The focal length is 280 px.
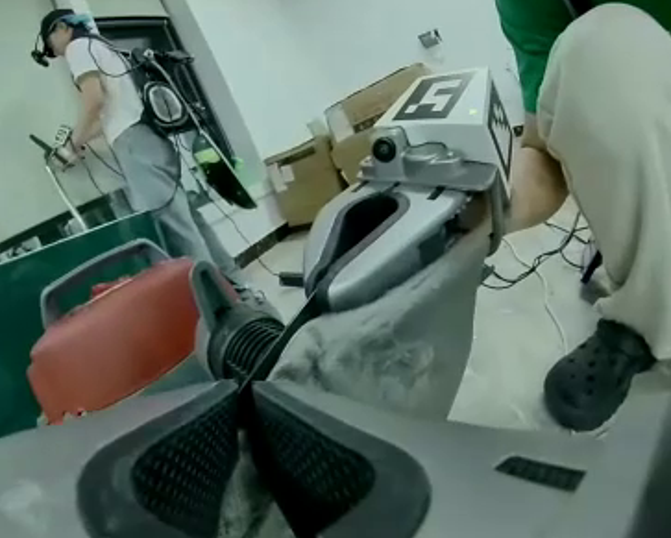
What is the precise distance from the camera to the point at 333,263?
0.513 ft

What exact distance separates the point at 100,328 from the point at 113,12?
2261 millimetres

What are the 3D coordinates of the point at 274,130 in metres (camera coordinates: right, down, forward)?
(-0.399, -1.020, 1.872)

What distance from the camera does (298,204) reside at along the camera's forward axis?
1733 millimetres

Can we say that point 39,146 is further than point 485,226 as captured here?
Yes

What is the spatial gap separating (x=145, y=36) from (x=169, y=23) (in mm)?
255

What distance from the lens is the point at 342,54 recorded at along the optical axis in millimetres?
2308

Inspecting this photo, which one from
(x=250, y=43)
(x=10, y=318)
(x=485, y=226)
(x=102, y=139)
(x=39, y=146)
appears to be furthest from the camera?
(x=250, y=43)

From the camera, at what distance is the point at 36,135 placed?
72.4 centimetres

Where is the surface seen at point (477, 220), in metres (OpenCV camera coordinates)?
(0.094, -0.029, 0.185)

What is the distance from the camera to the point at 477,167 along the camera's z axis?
0.169m

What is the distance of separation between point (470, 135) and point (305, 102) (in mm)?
2488

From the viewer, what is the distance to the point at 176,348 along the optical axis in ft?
0.562

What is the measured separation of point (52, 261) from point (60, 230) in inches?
34.05

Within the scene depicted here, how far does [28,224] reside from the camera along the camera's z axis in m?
0.740

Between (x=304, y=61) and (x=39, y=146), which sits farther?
(x=304, y=61)

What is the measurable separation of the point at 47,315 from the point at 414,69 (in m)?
1.458

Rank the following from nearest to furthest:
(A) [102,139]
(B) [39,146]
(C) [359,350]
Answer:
(C) [359,350] < (B) [39,146] < (A) [102,139]

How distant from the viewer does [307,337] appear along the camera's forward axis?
13.4 cm

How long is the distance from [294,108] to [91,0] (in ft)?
5.680

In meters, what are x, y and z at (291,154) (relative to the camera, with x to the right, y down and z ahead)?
(-0.233, -0.674, 1.553)

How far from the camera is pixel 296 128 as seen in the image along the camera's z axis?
2.082 meters

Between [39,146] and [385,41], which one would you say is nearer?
[39,146]
